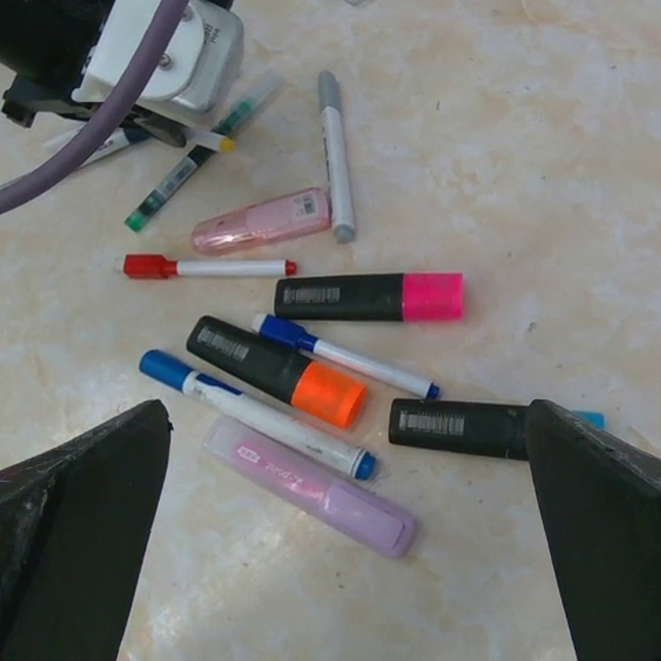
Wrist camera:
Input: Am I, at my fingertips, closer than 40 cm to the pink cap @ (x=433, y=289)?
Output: Yes.
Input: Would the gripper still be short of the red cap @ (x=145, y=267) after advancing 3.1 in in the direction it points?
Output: Yes.
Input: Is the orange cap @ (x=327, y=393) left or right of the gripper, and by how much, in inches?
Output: left by 0.6
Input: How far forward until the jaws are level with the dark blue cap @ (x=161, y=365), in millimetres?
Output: 121
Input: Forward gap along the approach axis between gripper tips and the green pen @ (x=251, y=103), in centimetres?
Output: 29.1
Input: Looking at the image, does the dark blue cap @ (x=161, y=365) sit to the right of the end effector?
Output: No.
